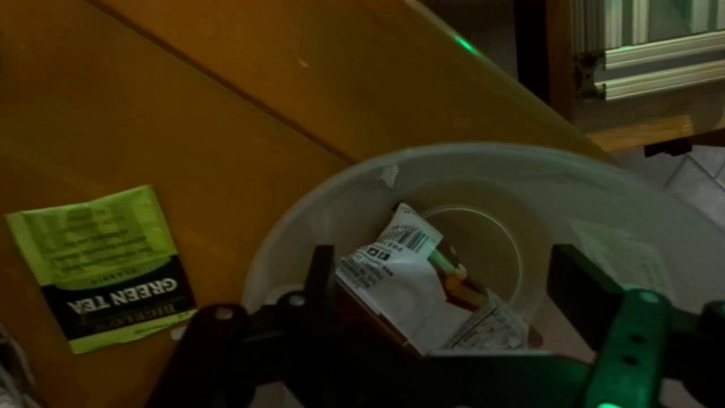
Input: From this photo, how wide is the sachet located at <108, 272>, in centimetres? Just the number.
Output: 6.8
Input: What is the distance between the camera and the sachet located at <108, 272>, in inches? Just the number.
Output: 8.2
